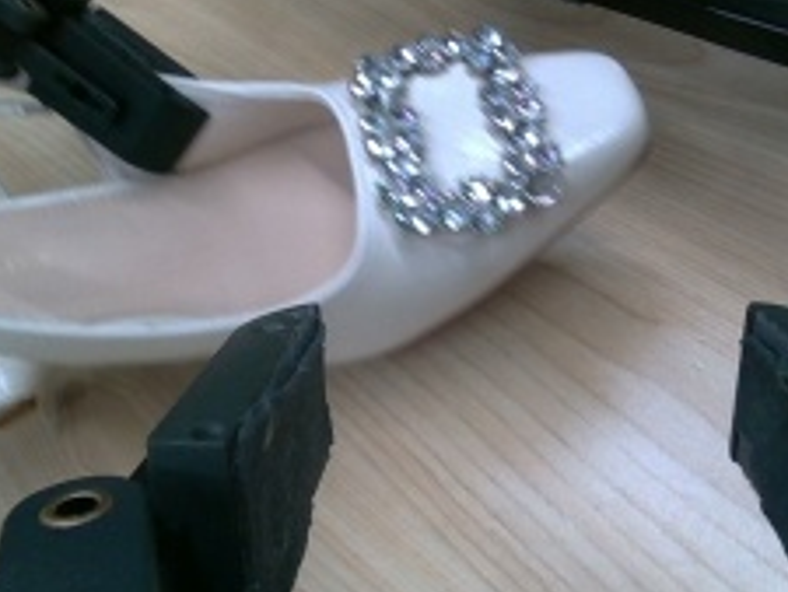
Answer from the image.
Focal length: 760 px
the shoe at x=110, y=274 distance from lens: 18.9 centimeters
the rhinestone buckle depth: 17.0 centimeters
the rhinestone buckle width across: 4.3 centimeters
